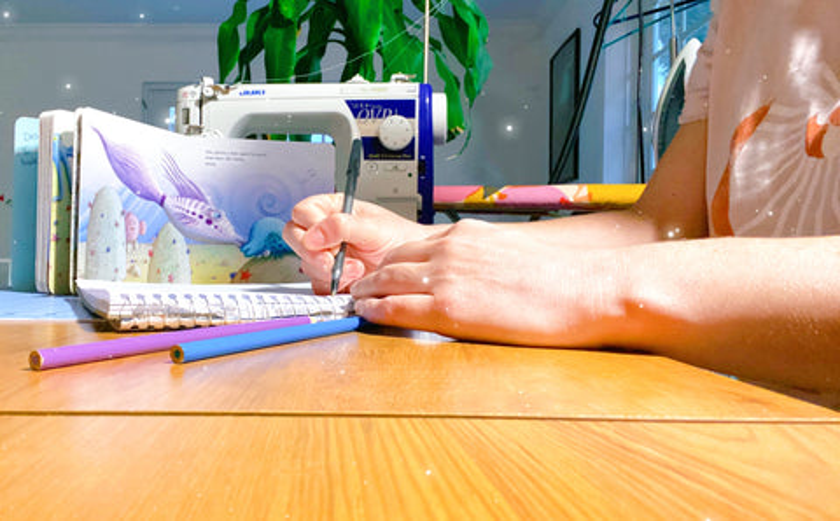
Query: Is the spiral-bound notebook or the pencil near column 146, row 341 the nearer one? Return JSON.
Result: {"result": "pencil"}
